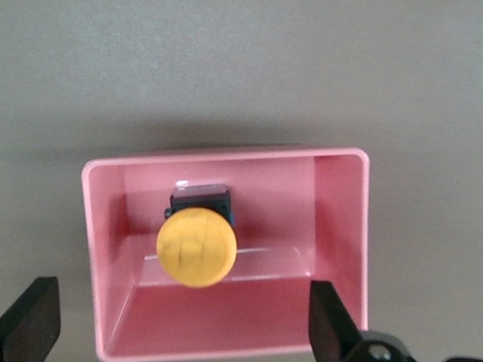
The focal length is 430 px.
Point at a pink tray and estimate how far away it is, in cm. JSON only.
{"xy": [299, 199], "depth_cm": 28.8}
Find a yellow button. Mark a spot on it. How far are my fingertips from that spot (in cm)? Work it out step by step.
Where the fingertips would meet: at (188, 291), depth ≈ 16.4 cm
Yellow button: at (197, 247), depth ≈ 20.3 cm
Forward = object depth - fingertip depth = 20.3 - 16.4 = 3.9 cm
Right of the fingertips ≈ 0.2 cm
Down from the fingertips ≈ -0.7 cm
Total distance = √(forward² + right² + down²) = √(3.9² + 0.2² + (-0.7)²) = 4.0 cm
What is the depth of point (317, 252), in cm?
28.8
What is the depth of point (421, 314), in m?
0.30
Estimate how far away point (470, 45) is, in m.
0.28
